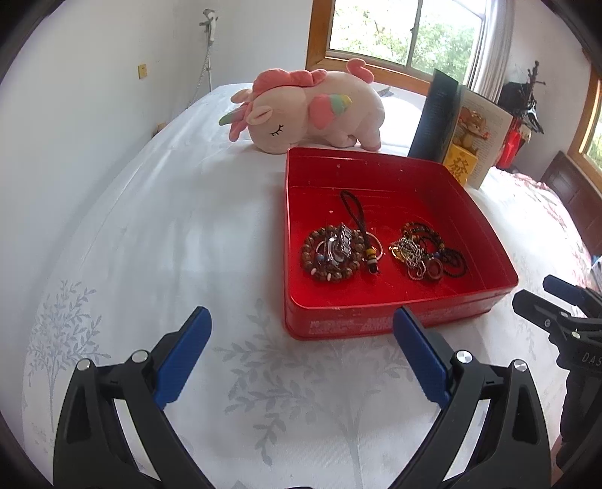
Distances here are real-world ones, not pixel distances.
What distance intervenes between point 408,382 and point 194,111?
2.807 ft

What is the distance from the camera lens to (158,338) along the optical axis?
0.183 metres

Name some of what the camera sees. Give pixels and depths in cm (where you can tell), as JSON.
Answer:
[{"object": "brown bead bracelet", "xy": [316, 260]}, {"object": "silver chain", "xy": [410, 254]}, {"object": "pink unicorn plush", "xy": [312, 109], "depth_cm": 33.0}, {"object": "red tin tray", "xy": [376, 166], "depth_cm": 31.5}, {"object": "silver watch", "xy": [341, 245], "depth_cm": 24.0}, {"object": "black cord charm", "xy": [356, 214]}]

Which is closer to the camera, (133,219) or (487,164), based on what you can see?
(133,219)

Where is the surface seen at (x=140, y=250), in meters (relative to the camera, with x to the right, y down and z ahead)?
(-0.210, 0.003, 0.248)

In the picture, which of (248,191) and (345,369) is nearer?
(345,369)

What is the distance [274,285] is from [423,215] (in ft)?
0.823

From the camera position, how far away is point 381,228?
295 millimetres

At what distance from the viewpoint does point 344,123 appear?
1.231 feet

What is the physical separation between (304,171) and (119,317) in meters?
0.306

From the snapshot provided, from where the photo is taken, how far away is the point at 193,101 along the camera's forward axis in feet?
4.384

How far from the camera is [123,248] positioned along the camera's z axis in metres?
0.247

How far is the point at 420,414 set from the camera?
14.8 cm

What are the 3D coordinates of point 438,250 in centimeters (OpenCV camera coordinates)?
(17.7, 0.3, 26.3)

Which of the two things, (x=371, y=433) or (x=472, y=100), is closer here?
(x=371, y=433)

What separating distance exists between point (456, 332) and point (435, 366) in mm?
189

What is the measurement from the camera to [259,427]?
0.143m

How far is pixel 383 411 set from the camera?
0.504ft
